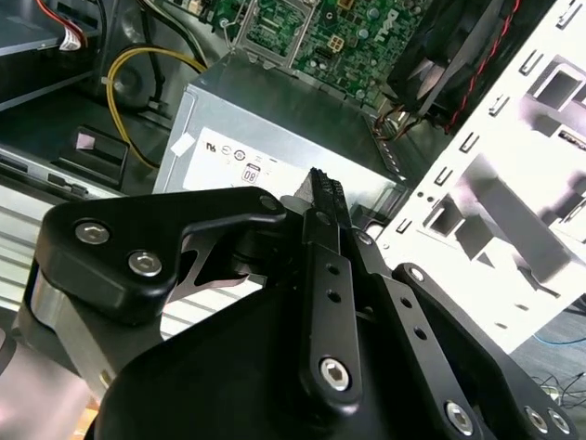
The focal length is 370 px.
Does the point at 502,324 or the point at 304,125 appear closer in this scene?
the point at 304,125

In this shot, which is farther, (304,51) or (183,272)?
(304,51)

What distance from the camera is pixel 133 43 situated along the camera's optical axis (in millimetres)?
326

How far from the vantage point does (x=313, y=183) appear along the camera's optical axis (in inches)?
5.98

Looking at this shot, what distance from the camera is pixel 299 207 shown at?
0.438 feet

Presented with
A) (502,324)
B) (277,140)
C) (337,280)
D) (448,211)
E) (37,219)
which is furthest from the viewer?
(502,324)

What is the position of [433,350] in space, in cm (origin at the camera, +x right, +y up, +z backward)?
(3.1, -2.9, -8.0)

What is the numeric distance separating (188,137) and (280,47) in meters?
0.15

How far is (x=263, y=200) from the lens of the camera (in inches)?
4.55

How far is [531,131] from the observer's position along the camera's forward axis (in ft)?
1.17

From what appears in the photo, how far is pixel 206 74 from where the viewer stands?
22.2 centimetres

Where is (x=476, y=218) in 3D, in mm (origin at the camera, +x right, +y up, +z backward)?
(205, 2, -408)

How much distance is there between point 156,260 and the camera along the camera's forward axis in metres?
0.08

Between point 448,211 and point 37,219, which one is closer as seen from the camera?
point 37,219

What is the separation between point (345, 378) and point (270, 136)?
166 mm

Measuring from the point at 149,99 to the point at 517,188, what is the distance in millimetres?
389

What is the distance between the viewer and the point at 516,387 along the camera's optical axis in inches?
3.27

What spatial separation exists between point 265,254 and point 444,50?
17.5 cm

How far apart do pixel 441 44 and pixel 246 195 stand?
17.0cm

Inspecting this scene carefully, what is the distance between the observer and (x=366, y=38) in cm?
30.8

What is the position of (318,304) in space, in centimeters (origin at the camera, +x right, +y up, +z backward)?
(0.5, -1.8, -7.8)

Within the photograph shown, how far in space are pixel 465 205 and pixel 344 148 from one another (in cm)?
23.8

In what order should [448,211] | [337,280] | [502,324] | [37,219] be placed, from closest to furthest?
1. [337,280]
2. [37,219]
3. [448,211]
4. [502,324]
